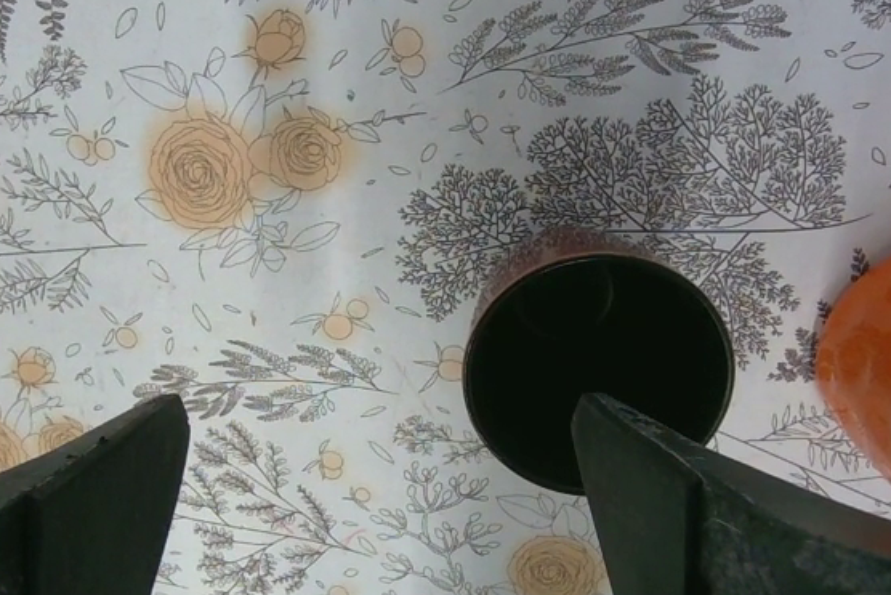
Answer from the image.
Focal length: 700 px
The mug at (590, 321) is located 5.2 inches from the end effector's fingertips.
